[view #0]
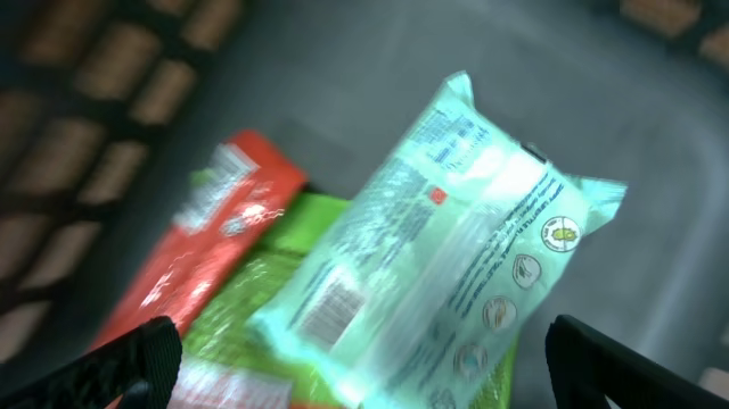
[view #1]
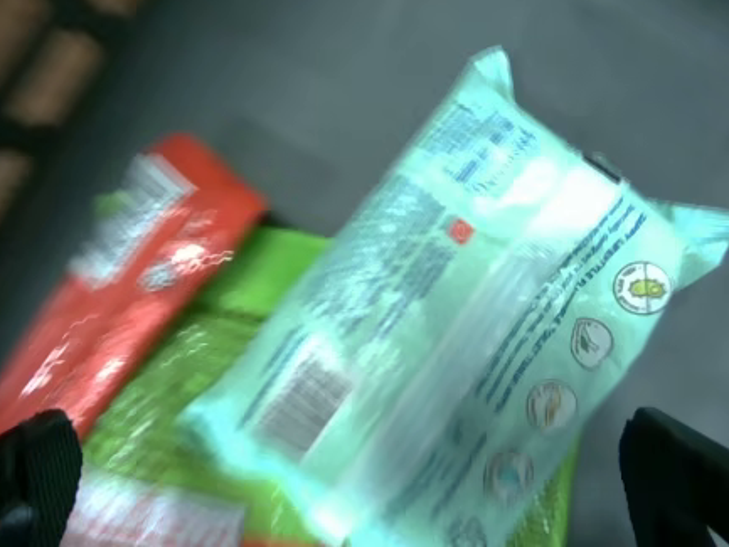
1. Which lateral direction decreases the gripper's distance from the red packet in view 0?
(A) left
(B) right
A
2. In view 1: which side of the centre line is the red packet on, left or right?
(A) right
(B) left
B
